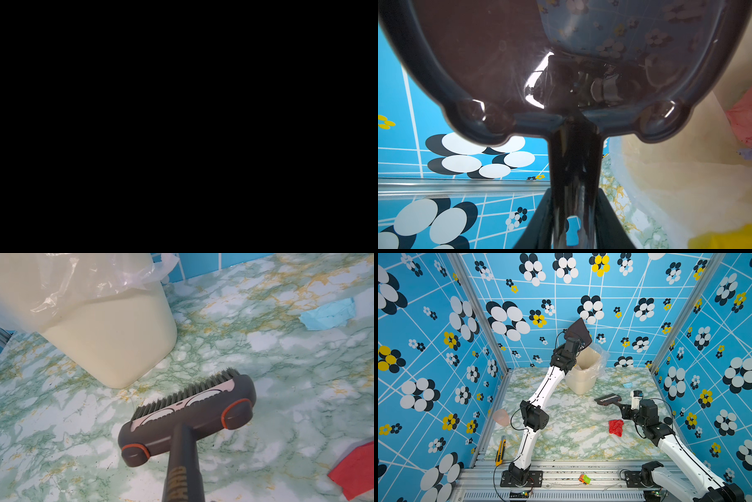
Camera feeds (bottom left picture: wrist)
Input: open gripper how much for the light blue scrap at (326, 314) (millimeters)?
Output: 36 millimeters.
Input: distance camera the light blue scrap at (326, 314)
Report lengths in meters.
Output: 0.297 meters.
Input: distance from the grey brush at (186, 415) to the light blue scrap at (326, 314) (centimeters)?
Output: 28.4 centimeters.
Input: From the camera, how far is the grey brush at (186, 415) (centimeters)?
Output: 15.6 centimeters.
